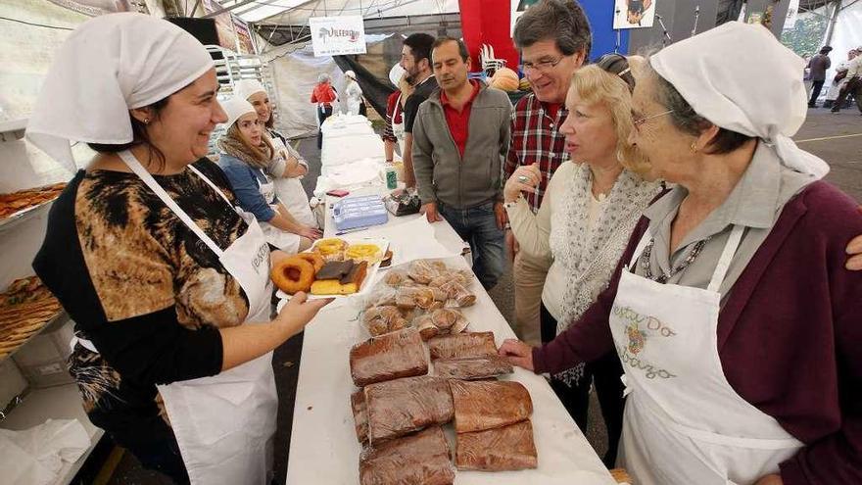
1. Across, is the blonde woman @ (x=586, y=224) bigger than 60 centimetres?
Nope.
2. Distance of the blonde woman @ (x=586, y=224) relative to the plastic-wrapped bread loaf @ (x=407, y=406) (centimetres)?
Somewhere around 77.2 centimetres.
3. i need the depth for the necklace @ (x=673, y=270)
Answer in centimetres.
About 105.1 centimetres from the camera.
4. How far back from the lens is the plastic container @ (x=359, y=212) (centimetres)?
The camera is 237.2 centimetres from the plastic container @ (x=359, y=212).
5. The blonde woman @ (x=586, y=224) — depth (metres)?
1.468 metres from the camera.
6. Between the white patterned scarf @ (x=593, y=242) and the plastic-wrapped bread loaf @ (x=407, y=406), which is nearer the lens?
Should be the plastic-wrapped bread loaf.
